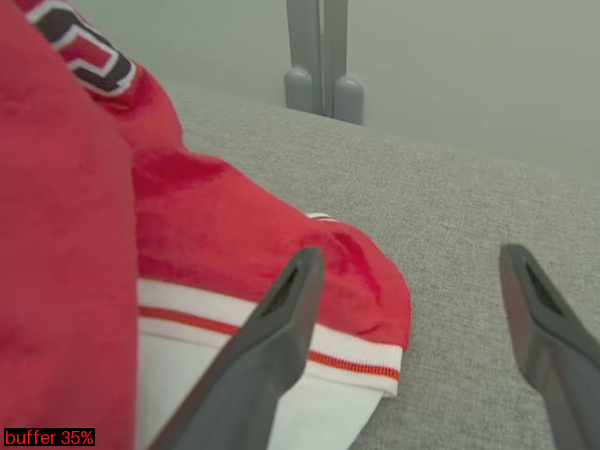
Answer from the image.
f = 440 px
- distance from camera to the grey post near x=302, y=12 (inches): 21.3
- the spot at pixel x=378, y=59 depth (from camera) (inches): 21.3
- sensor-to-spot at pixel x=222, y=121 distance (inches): 11.8
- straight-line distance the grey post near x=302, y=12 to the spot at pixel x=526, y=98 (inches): 11.5
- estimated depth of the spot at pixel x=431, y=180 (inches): 9.8
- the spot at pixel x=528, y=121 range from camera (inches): 20.3
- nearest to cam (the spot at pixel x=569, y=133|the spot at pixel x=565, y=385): spot at pixel x=565, y=385
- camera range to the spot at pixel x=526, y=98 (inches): 19.6
